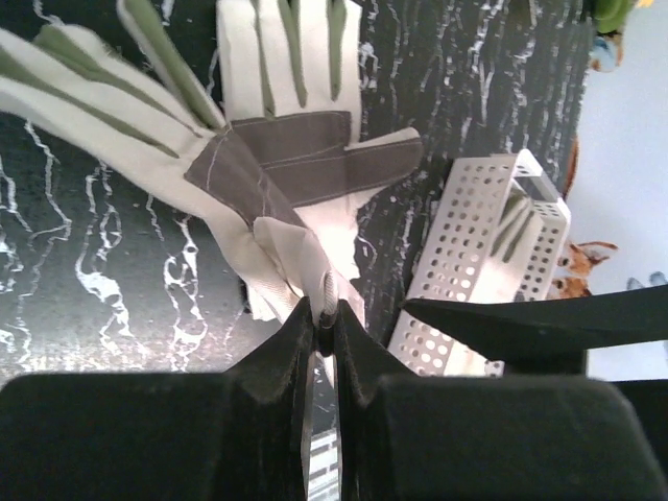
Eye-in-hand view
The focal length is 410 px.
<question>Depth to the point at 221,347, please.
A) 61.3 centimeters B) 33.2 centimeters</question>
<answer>B</answer>
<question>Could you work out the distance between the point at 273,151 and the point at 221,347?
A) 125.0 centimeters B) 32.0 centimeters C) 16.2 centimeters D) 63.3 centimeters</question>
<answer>C</answer>
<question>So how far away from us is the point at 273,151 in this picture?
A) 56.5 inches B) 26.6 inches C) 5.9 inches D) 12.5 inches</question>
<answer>D</answer>
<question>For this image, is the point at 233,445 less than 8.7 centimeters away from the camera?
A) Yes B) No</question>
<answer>A</answer>
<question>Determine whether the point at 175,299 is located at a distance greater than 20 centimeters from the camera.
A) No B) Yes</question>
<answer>B</answer>
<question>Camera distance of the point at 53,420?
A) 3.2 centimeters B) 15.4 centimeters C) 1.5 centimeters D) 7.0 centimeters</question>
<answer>A</answer>
